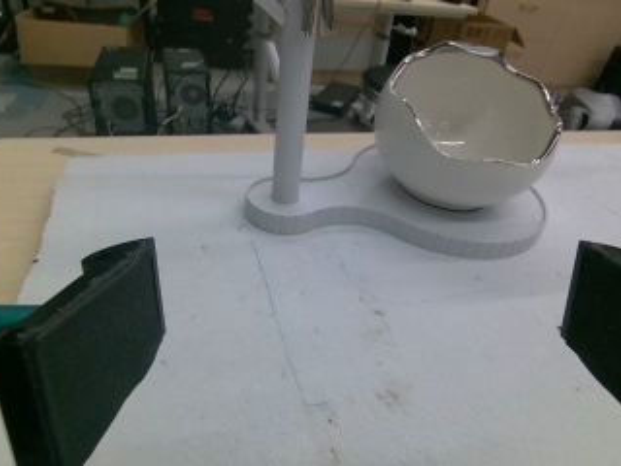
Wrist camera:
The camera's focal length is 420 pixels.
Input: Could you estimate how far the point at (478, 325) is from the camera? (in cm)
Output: ~25.2 centimeters
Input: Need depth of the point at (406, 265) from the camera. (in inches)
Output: ~11.4 inches
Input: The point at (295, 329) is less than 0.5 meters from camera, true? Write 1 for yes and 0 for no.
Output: 1
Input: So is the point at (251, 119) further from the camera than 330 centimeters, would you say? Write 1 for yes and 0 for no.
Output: 0
